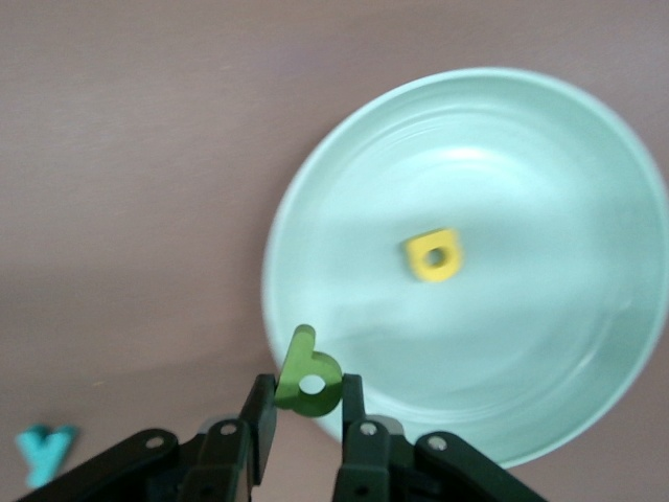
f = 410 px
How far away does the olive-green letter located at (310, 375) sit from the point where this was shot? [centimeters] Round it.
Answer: around 15 centimeters
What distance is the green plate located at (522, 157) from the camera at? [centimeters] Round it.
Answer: around 20 centimeters
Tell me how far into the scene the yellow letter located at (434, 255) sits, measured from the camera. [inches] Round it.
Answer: around 8 inches
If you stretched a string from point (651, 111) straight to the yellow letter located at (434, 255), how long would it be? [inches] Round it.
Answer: around 5 inches
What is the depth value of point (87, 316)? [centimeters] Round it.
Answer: around 21 centimeters
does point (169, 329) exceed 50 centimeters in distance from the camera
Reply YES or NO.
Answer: NO
